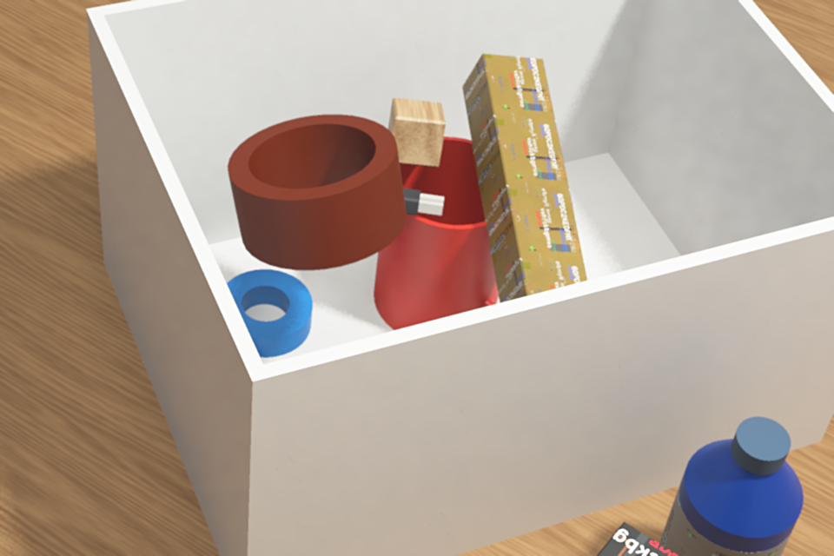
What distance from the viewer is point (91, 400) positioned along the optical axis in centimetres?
105.1

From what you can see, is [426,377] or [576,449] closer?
[426,377]

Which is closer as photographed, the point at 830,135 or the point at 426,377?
the point at 426,377

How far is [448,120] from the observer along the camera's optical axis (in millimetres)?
1156

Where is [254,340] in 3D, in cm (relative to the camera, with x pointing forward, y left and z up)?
(107.2, 10.6, -4.1)

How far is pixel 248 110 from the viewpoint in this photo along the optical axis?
1.07 m

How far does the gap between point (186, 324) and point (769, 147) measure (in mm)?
393

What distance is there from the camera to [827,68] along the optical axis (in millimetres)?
1355

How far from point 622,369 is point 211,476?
0.24 metres

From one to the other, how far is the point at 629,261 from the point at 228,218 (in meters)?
0.29

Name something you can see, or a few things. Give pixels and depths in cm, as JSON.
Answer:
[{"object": "block", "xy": [418, 130], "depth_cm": 103.4}]

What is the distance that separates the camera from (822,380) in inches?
40.27

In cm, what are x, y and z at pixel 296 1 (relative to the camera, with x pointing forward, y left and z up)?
(102.2, 7.5, 17.3)

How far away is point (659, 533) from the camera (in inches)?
40.20

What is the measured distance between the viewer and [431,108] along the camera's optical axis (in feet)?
3.44

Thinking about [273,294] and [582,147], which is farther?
[582,147]

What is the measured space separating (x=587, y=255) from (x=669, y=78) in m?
0.14

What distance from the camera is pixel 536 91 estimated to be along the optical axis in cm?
104.2
